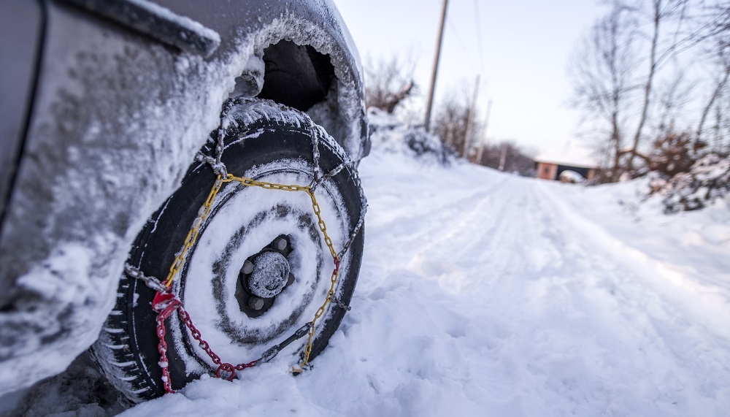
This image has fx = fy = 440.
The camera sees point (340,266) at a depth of 107.8 cm.
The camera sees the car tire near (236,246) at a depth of 85.5 cm.
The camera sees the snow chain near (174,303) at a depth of 75.3 cm.
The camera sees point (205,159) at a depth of 76.2 cm.
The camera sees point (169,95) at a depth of 61.1 cm.
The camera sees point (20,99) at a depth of 47.8 cm.
